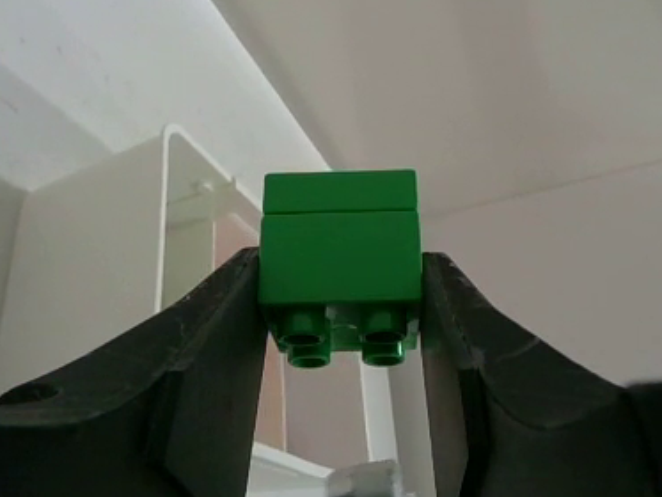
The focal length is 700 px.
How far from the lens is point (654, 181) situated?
99.3cm

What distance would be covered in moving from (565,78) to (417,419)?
0.493 meters

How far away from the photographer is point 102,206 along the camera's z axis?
0.321 metres

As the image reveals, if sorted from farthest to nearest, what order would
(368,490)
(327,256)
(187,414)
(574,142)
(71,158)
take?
(574,142) → (71,158) → (368,490) → (327,256) → (187,414)

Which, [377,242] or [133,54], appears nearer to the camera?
[377,242]

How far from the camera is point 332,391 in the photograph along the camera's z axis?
517 mm

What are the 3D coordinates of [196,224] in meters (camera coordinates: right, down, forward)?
(-0.076, -0.014, 0.402)

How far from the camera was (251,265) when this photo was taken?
13.5 centimetres

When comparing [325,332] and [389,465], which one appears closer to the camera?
[325,332]

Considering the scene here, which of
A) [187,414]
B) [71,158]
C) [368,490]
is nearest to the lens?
[187,414]

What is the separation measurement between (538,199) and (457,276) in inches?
38.08

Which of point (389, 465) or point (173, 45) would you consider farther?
point (173, 45)

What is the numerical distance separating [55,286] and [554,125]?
73.9 centimetres

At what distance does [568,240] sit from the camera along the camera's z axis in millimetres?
1003

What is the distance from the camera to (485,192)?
1.039m

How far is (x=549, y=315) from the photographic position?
3.179 ft

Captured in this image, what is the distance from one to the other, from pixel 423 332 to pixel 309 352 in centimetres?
2.4

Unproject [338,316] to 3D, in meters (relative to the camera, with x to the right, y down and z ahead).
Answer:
(0.002, 0.013, 0.137)

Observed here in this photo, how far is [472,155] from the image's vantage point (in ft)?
3.118

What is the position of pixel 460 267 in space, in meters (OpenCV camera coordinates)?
(0.197, 0.027, 1.045)

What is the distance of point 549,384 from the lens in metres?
0.078

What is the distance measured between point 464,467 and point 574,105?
33.94 inches

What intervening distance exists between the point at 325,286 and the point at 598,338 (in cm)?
88.7
